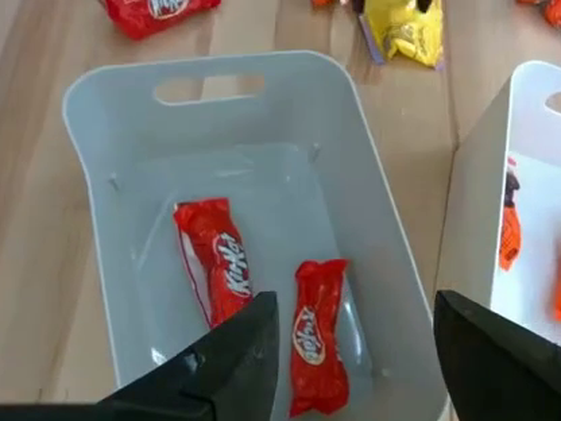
Does the red candy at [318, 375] sit left of your fingertips? Reply YES or NO.
=> YES
right or left: gripper position relative to the yellow candy packet in the photo?
=> left
Determine whether the yellow candy packet is down or up from the red candy in the image.
=> up
